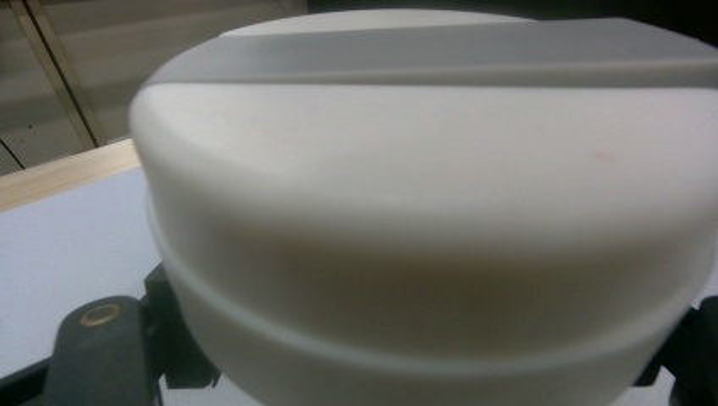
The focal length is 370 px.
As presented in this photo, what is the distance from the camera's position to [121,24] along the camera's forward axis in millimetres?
1113

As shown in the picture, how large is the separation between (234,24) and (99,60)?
1.484 ft

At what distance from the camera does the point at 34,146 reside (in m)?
1.078

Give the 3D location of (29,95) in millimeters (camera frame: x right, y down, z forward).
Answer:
(-927, -304, 1027)

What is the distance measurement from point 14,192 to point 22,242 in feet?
0.361

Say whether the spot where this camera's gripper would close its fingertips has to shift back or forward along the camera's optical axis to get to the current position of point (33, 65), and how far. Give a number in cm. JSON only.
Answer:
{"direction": "forward", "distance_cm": 89.4}

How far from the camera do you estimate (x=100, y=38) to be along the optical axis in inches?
43.05

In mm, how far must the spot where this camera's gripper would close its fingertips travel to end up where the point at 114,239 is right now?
161

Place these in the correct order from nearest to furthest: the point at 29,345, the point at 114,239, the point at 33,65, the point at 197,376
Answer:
the point at 197,376, the point at 29,345, the point at 114,239, the point at 33,65

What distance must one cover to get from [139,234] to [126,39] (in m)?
1.238

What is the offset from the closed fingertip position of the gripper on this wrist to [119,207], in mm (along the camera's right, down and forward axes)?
(-152, -5, 103)

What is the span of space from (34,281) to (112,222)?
0.148 ft

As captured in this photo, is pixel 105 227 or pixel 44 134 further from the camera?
pixel 44 134

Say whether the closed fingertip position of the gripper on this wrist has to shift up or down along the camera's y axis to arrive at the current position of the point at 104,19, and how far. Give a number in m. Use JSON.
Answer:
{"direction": "up", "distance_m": 0.555}

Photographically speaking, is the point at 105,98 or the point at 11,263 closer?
the point at 11,263

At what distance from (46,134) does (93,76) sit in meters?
0.221

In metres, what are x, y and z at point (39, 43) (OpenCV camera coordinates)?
(-0.876, -0.440, 1.001)

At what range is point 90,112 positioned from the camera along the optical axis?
45.33 inches

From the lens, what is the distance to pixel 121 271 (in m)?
0.176

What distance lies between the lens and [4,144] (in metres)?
1.009

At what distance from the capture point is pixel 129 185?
235 mm

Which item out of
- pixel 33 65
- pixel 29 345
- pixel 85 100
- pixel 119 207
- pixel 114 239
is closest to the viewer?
pixel 29 345

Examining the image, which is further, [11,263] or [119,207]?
[119,207]

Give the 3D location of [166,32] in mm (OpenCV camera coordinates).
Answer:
(-633, -561, 1199)

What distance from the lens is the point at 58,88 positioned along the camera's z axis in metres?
1.069

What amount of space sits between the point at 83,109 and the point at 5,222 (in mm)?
1181

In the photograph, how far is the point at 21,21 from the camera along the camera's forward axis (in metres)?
0.958
